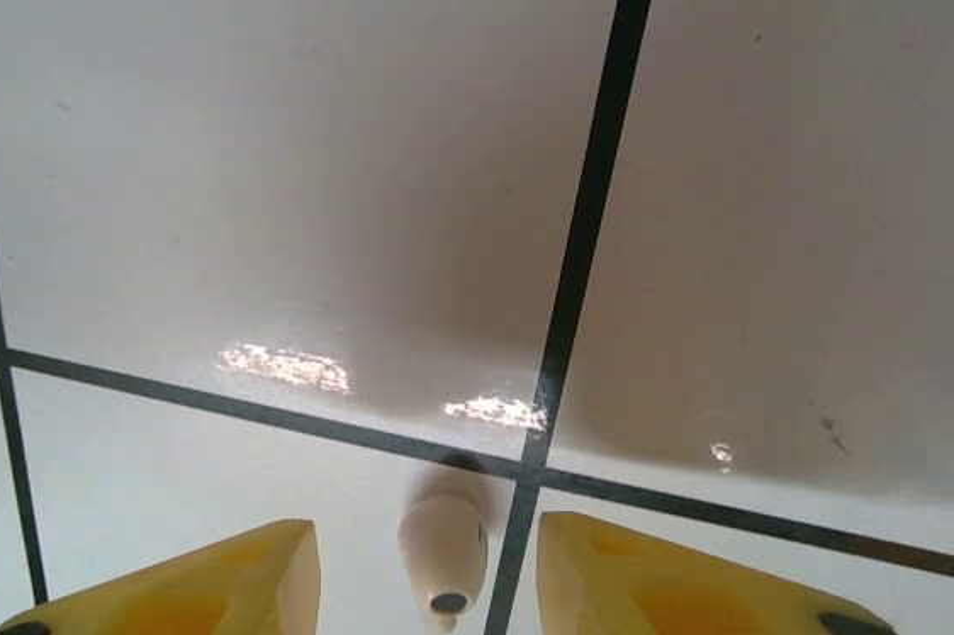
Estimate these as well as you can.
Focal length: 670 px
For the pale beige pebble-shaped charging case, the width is 0.6 inches.
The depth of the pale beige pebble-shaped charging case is 4.3 inches.
